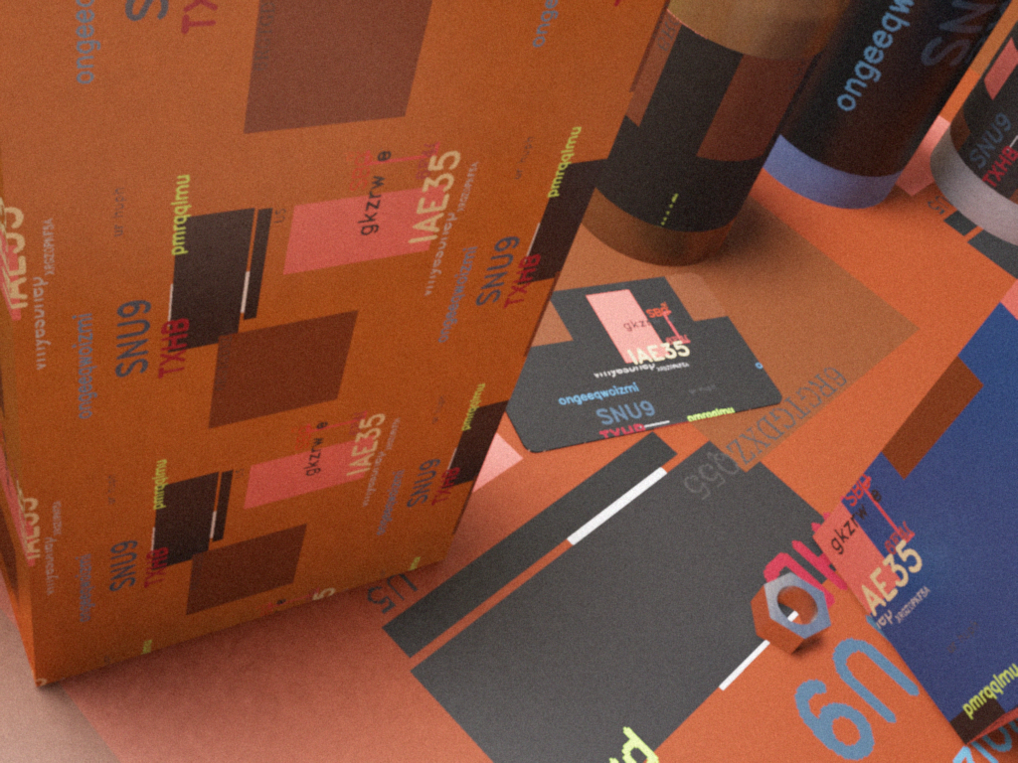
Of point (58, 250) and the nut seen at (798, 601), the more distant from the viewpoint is the nut seen at (798, 601).
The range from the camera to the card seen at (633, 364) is 34.2 cm.
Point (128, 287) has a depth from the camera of 16.6 cm.
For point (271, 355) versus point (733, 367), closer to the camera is point (271, 355).
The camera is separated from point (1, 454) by 20.5 cm.
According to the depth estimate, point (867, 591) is 30.4 cm from the camera.
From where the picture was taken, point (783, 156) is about 41.8 cm away.
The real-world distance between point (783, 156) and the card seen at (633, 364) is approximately 12.2 cm.
